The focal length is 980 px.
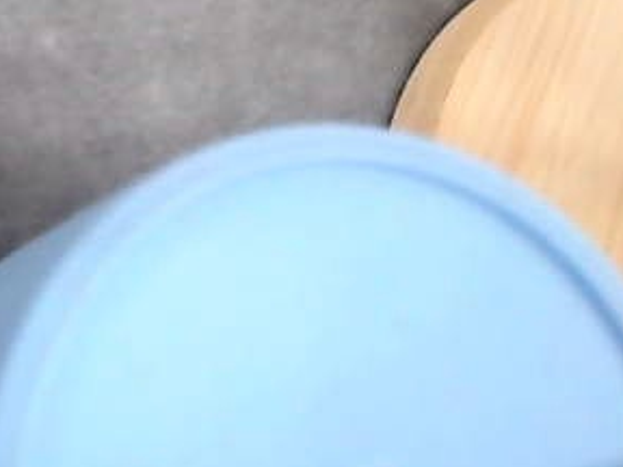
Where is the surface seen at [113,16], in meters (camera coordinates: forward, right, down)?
(0.194, -0.040, -0.044)

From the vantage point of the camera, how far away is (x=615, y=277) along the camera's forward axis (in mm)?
82

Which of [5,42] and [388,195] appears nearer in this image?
[388,195]

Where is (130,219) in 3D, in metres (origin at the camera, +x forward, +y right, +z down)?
(0.068, -0.013, -0.001)

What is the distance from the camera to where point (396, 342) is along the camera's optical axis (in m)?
0.074

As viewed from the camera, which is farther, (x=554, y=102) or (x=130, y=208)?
(x=554, y=102)

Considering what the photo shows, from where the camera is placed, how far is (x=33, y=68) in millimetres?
184

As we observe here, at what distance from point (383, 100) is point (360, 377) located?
147mm

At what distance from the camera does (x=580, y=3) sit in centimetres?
22.6

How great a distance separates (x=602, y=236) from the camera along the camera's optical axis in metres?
0.209

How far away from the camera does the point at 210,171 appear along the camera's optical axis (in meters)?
0.071

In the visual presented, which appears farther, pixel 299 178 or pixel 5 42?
pixel 5 42

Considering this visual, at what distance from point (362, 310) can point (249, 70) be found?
136 mm

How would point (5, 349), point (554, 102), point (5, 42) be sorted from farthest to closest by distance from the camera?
point (554, 102)
point (5, 42)
point (5, 349)

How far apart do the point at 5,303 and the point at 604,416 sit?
47mm

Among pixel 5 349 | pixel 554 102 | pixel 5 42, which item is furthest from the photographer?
pixel 554 102

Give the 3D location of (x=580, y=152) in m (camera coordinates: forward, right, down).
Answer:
(0.213, 0.056, -0.017)

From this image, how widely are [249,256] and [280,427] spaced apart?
0.012 meters

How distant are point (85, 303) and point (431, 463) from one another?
2.7cm

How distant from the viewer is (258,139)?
0.240 feet

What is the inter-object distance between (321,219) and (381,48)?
14.9 centimetres

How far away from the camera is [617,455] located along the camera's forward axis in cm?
7.9

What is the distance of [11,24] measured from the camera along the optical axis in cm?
18.5
